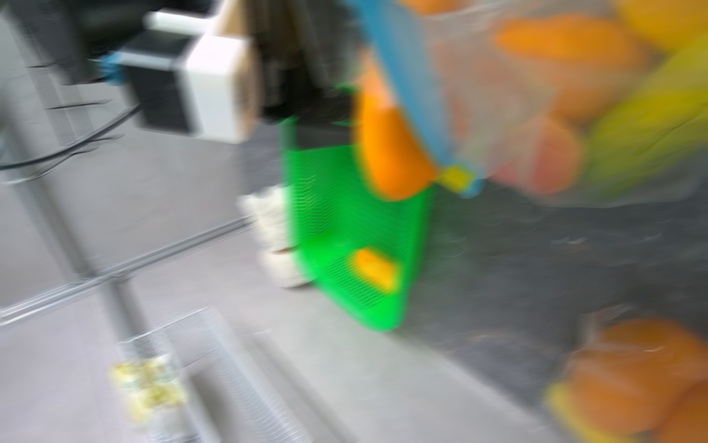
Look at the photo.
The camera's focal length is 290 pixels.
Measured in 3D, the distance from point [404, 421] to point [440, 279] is 22.1 centimeters.
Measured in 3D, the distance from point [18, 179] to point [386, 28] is 88.5 centimeters.
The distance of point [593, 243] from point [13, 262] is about 108.3 centimeters.
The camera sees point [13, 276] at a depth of 61.9 centimeters.
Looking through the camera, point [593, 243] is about 32.2 centimeters away.
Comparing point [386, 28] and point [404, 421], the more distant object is point [404, 421].
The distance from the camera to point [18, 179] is 57.4 centimeters.
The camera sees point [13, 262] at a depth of 61.3 centimeters.
